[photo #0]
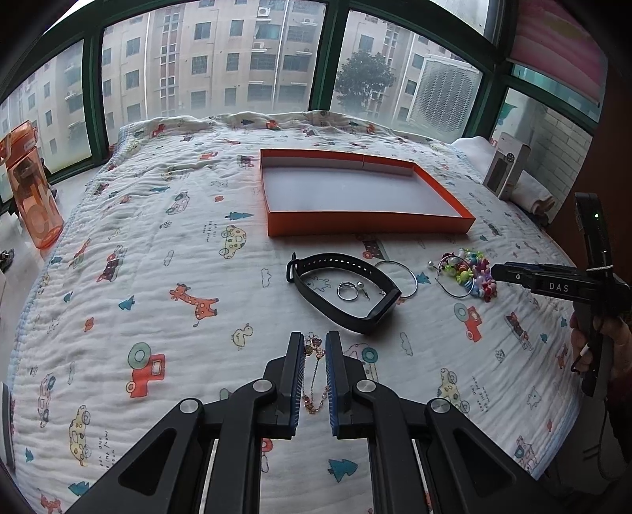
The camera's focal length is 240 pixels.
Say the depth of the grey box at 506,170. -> That's 17.5 in.
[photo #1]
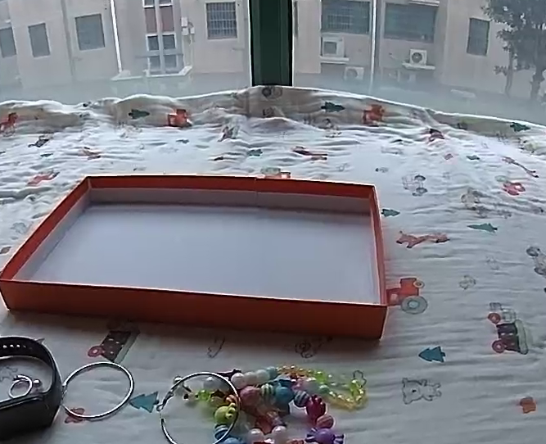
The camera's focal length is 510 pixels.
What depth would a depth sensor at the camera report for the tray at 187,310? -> It's about 13.6 in away.
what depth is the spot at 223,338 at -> Looks like 13.5 in.
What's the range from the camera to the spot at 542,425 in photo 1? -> Around 10.6 in.
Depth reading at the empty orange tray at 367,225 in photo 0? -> 10.6 in, roughly.
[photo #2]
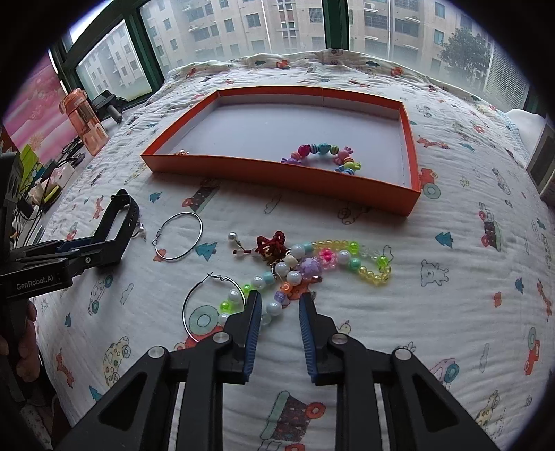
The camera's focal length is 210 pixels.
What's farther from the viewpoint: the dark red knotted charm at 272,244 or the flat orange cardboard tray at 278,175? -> My answer is the flat orange cardboard tray.
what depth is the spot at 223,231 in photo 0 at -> The depth is 9.7 in.
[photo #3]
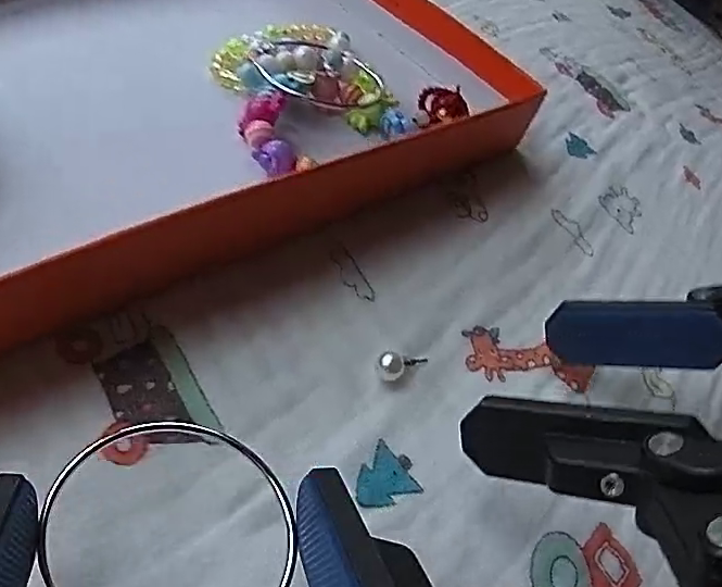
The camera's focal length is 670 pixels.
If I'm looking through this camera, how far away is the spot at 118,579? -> 5.0 in from the camera.
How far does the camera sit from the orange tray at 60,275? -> That's 5.5 in.
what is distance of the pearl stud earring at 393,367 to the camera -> 7.1 in.
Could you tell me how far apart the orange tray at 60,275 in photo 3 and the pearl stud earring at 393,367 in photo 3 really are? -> Estimated: 3.6 in.
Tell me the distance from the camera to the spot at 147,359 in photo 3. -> 6.4 in from the camera.
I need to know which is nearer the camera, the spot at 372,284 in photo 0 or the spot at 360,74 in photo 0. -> The spot at 372,284 in photo 0 sits closer.
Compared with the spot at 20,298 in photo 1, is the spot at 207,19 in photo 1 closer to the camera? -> No.
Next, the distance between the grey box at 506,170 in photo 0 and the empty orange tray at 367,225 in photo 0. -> I'd say 20.3 in.
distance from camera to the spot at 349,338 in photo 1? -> Roughly 13.5 in from the viewpoint.
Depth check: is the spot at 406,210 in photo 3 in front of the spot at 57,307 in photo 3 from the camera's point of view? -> No.
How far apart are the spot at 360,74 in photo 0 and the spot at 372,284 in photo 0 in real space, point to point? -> About 24.5 in, straight-line.
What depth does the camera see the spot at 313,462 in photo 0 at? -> 4.6 in, roughly.
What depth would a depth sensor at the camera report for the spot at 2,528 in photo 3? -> Approximately 3.5 in.
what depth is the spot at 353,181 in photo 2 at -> Estimated at 5.7 in.
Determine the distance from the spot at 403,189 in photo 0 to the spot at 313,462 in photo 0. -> Roughly 15.8 in in a straight line.
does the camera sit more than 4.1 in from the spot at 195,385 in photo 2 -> No.
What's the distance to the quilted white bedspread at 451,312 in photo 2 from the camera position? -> About 4.2 in from the camera.
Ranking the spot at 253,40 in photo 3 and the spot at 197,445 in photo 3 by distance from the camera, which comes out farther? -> The spot at 253,40 in photo 3 is farther.
